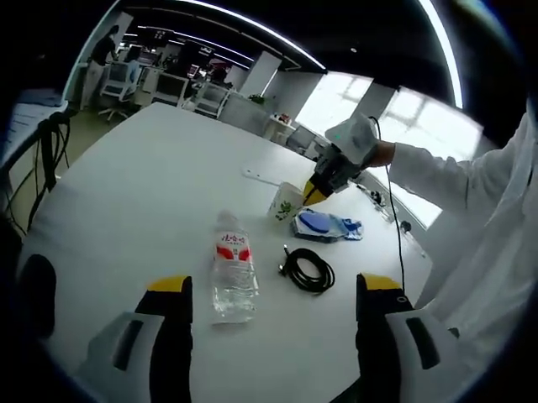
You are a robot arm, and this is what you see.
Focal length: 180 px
Suppose a cable pulls the small plastic bottle at (234, 285) and the paper cup at (287, 205) toward the lens at the same speed. Does the paper cup at (287, 205) arrive first?
no
Suppose a depth-based mist overlay is applied to the picture. Which of the paper cup at (287, 205) or the small plastic bottle at (234, 285) would be hidden less by the mist?
the small plastic bottle
Scrolling through this picture from its lower end, which of the paper cup at (287, 205) or the small plastic bottle at (234, 285) do you come across first?
the small plastic bottle
